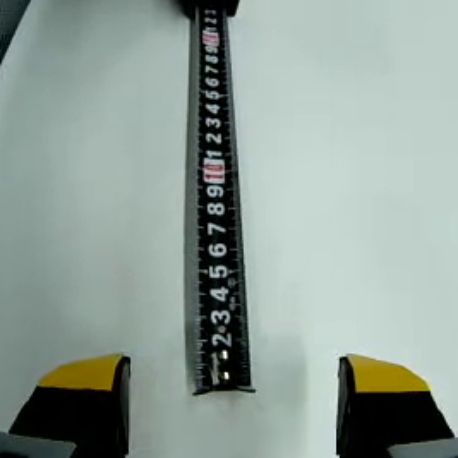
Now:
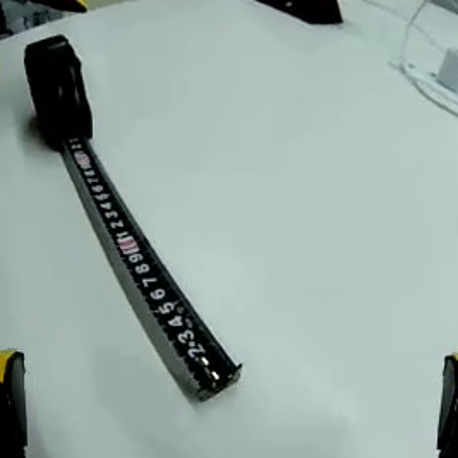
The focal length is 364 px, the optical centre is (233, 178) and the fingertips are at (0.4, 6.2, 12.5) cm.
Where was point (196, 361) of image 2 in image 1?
[214, 352]
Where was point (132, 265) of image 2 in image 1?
[207, 199]
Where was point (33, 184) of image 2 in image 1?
[150, 44]
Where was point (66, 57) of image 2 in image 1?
out of view
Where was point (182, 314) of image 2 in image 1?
[230, 289]
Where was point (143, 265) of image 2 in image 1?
[219, 204]
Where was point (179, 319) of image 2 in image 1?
[224, 293]
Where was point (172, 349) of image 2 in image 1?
[197, 324]
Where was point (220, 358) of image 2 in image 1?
[241, 362]
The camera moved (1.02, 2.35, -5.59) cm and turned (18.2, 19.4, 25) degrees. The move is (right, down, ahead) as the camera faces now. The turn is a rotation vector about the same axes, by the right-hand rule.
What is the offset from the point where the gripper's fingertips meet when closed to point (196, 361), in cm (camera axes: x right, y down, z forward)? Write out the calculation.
In image 1: (214, 352)
Lens distortion: large, but it mostly cancels out here
Without the rotation = (214, 352) rotated by (-18.2, -19.4, -25) degrees = (198, 556)
Shift in y = 556 - 361 = 195 px
Pixels from centre = 556 - 178 = 378 px
Depth = (focal length * move down - pixels from centre * move ahead) / shift = (364 * 2.35 - 378 * (-5.59)) / 195 = (855.4 - (-2113.02)) / 195 = 2968.42 / 195 = 15.2 cm
Right of the camera ≈ -1.7 cm
Down from the camera ≈ 8.4 cm
Offset = (right, down, depth) - fingertips = (-1.7, 8.4, 15.2) - (0.4, 6.2, 12.5) = (-2.1, 2.2, 2.7) cm
Between the fingers? no
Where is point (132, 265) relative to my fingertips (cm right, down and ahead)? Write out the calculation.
In image 1: (207, 199)
Lens distortion: small
Without the rotation = (207, 199) rotated by (-18.2, -19.4, -25) degrees = (112, 366)
Shift in y = 366 - 265 = 101 px
Pixels from centre = 366 - 178 = 188 px
Depth = (focal length * move down - pixels from centre * move ahead) / shift = (364 * 2.35 - 188 * (-5.59)) / 101 = (855.4 - (-1050.92)) / 101 = 1906.32 / 101 = 18.9 cm
Right of the camera ≈ -5.4 cm
Down from the camera ≈ 4.7 cm
Offset = (right, down, depth) - fingertips = (-5.4, 4.7, 18.9) - (0.4, 6.2, 12.5) = (-5.8, -1.5, 6.4) cm
Between the fingers? no
